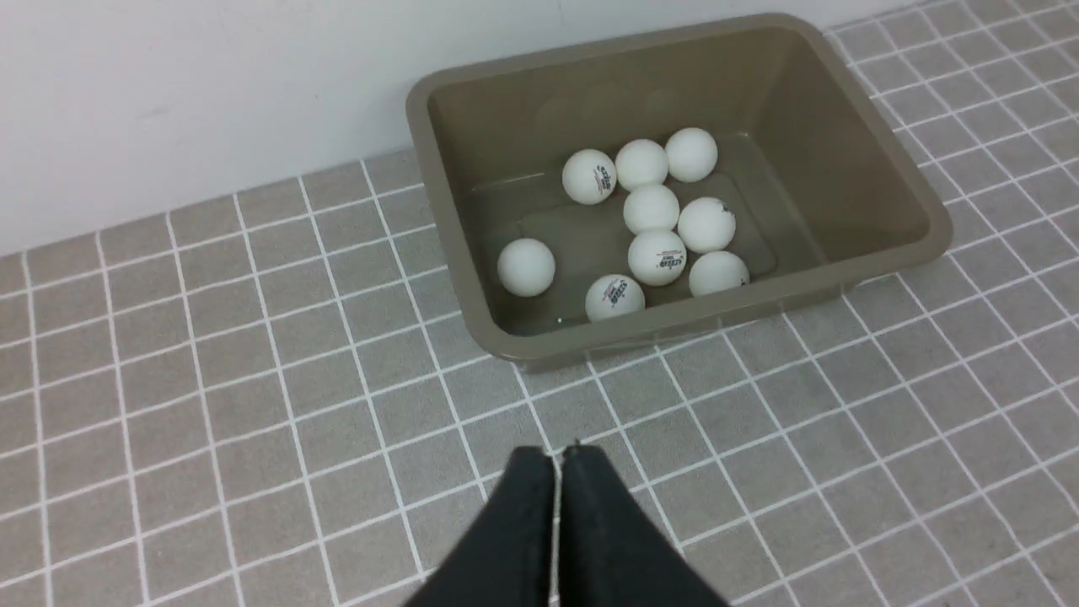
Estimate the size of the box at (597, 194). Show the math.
Real span ≈ 31.1 cm
Opposite edges: (439, 234), (887, 123)
Span in the image = √((887 - 439)² + (234 - 123)²) = 462 px
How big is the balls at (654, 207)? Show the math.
Real span ≈ 3.9 cm
Opposite edges: (623, 211), (678, 205)
Span in the image = √((678 - 623)² + (211 - 205)²) = 55 px
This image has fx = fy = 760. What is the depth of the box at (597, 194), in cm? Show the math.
Depth = focal length × real span / span in the image = 760 × 31.1 / 462 = 51.2 cm
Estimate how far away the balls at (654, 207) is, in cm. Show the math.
Depth = focal length × real span / span in the image = 760 × 3.9 / 55 = 53.9 cm
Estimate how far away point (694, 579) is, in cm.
8.0
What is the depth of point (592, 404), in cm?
49.3
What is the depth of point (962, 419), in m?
0.506
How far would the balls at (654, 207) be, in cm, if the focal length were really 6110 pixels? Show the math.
Depth = focal length × real span / span in the image = 6110 × 3.9 / 55 = 433.3 cm
